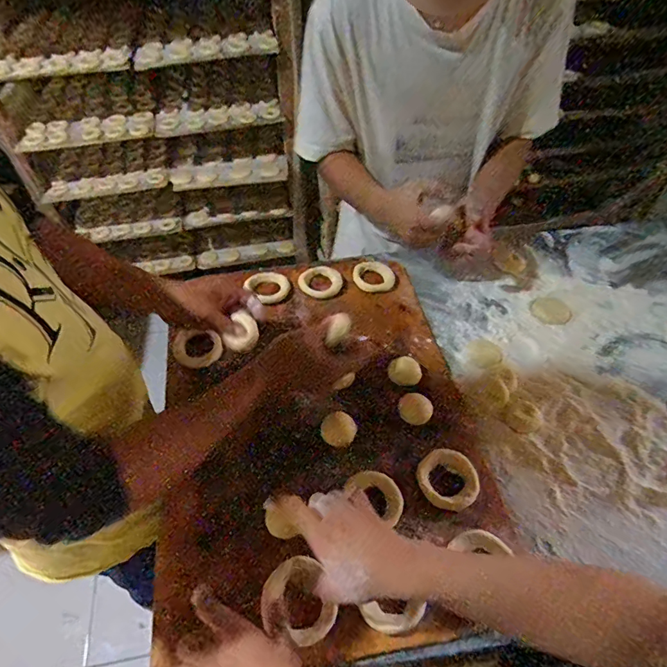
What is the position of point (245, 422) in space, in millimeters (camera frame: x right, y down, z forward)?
(-124, 125, 613)

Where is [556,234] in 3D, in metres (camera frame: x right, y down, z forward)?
(0.448, -0.197, 0.918)

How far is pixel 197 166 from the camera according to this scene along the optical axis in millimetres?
1638

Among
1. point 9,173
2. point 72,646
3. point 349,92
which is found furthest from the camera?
point 9,173

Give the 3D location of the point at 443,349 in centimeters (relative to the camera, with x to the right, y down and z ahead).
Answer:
(17.5, 2.6, 71.6)

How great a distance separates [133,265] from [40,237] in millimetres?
334

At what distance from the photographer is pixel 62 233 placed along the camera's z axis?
165.1 centimetres

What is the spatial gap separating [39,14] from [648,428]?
1.790 metres

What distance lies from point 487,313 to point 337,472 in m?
0.387

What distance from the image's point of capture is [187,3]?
4.451 ft

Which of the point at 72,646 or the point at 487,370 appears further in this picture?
the point at 72,646

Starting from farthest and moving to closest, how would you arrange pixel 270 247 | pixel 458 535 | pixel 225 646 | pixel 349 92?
pixel 270 247 > pixel 349 92 > pixel 458 535 > pixel 225 646

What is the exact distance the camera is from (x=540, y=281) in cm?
81.2

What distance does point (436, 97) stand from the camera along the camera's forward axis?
79.6cm

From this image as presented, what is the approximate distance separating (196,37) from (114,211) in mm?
665

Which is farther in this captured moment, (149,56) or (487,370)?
(149,56)

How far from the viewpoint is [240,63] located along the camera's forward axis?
1.477 metres

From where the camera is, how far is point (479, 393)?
2.137 ft

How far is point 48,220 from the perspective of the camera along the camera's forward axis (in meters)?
1.619

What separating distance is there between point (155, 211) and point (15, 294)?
144.4 centimetres

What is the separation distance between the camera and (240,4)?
4.372 ft

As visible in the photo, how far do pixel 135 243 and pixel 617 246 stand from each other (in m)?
1.613

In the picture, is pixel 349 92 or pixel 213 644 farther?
pixel 349 92
